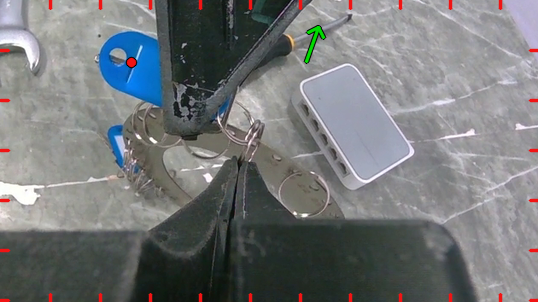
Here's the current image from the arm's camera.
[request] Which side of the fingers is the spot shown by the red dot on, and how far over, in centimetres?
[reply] left 3.9 cm
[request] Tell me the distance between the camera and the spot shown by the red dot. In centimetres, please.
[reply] 13.1 cm
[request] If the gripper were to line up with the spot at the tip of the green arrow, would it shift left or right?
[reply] right
